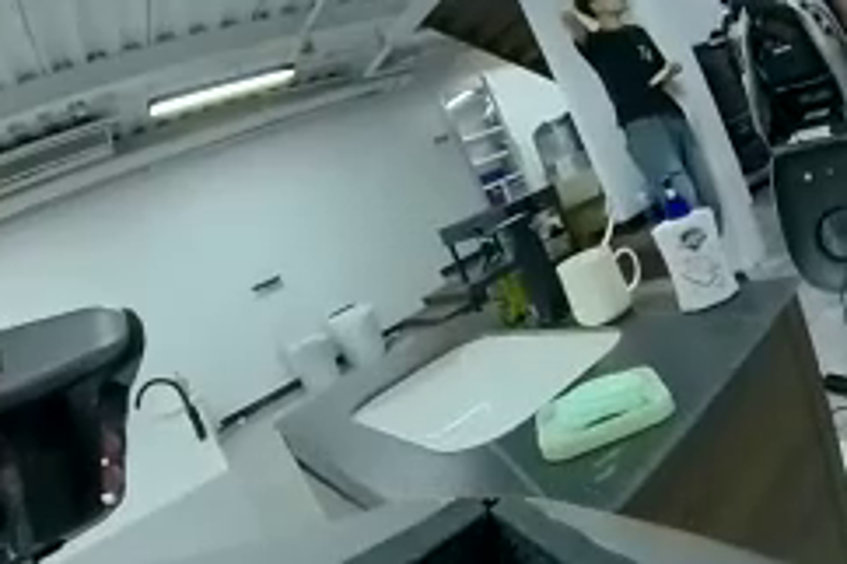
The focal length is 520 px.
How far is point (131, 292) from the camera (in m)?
4.046
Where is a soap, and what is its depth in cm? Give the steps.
Location: (607, 408)
Edges: (537, 436), (665, 388)
Size in pixels = sqrt((665 - 537)^2 + (436 - 388)^2) = 137 px
Physical size ≈ 12.5 cm
Distance = focal length * physical size / size in pixels = 520 * 12.5 / 137 = 47.4 cm
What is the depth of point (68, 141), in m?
3.477
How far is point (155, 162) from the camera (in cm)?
424.6
